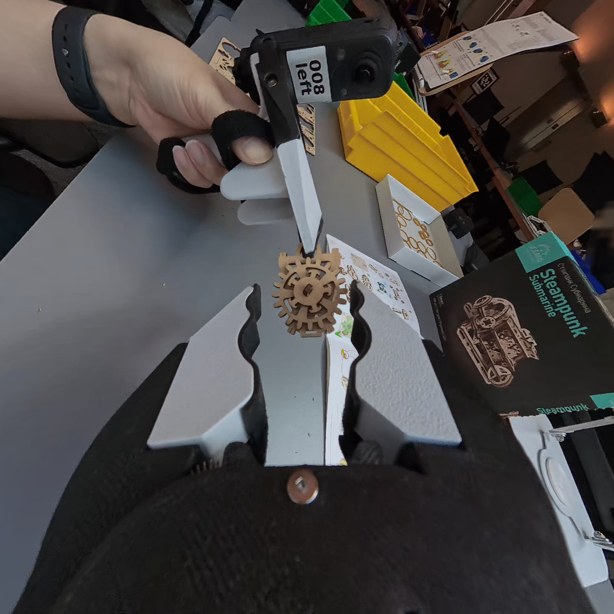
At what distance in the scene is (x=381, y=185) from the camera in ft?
1.604

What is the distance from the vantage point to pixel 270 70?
0.150 metres

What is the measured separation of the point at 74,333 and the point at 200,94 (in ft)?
0.560

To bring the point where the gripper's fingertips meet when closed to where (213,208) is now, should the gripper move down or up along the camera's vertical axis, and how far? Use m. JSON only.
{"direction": "up", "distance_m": 0.086}

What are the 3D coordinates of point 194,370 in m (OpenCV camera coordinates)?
(-0.035, 0.020, 0.081)

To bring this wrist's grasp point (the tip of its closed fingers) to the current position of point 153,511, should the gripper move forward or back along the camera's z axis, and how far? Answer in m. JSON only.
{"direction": "back", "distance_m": 0.106}

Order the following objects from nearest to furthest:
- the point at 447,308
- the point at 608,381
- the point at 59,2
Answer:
1. the point at 608,381
2. the point at 447,308
3. the point at 59,2

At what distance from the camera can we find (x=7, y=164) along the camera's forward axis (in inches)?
29.66

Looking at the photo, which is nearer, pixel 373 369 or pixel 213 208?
pixel 373 369

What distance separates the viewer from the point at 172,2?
78.0cm

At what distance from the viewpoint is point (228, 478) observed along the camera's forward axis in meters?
0.051

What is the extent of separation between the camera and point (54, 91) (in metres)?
0.180

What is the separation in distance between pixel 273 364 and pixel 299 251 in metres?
0.110

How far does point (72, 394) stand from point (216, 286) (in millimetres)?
117

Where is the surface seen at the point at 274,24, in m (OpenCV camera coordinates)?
(-0.077, -0.675, 0.615)

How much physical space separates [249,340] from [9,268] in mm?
167

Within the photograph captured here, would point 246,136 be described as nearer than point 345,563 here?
No

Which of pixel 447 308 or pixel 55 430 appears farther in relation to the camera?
pixel 447 308

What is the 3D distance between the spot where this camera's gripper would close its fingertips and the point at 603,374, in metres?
0.306

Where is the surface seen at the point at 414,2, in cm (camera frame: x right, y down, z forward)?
(162.9, -461.7, 390.1)

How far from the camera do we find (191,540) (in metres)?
0.043

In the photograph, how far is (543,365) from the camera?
0.282 meters

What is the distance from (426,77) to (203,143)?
3.942ft

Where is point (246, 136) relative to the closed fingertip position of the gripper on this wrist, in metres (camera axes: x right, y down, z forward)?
(-0.035, -0.090, 0.003)

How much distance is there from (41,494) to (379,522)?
17.1cm

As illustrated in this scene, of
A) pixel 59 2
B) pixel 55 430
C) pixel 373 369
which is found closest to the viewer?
pixel 373 369

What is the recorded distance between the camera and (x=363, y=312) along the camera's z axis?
106 millimetres
